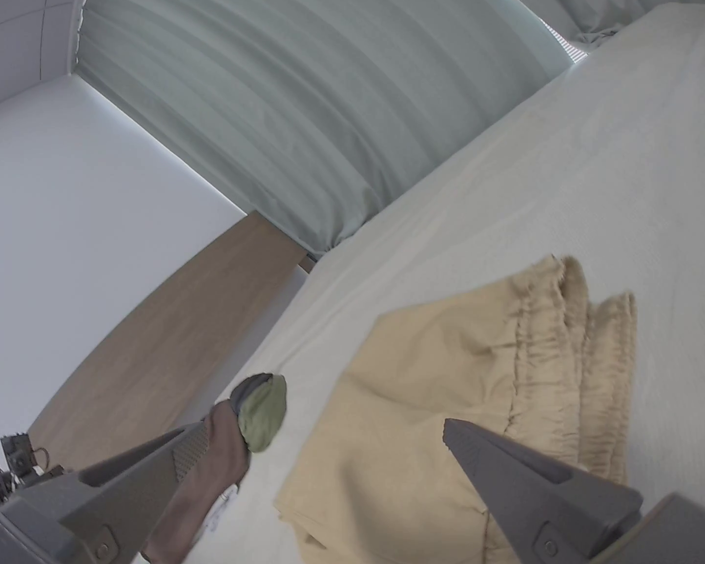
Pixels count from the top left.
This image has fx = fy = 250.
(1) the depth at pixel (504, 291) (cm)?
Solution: 21.3 cm
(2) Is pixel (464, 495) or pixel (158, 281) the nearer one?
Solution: Pixel (464, 495)
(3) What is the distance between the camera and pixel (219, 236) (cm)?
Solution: 112.3 cm
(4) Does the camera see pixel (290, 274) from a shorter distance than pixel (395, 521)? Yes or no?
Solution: No
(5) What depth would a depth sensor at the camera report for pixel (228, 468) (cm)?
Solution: 31.8 cm
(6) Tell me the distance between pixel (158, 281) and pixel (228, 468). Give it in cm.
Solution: 90.2 cm
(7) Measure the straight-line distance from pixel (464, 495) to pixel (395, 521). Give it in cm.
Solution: 4.6 cm
